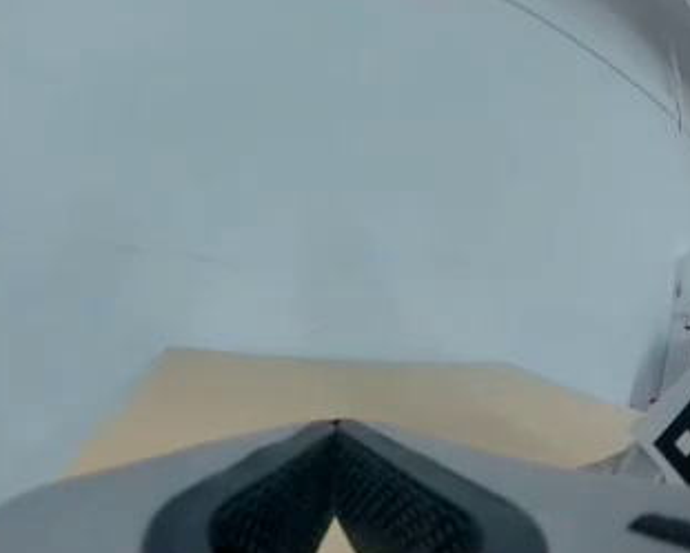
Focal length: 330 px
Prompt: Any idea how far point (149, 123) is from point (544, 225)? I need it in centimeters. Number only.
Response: 119.8

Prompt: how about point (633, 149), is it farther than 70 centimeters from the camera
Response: yes

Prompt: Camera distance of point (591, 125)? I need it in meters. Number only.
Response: 1.074

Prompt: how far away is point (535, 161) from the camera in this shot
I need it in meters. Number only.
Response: 0.996

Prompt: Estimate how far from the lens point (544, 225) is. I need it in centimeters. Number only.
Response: 102.8

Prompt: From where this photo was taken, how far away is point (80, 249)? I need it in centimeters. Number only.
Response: 65.1

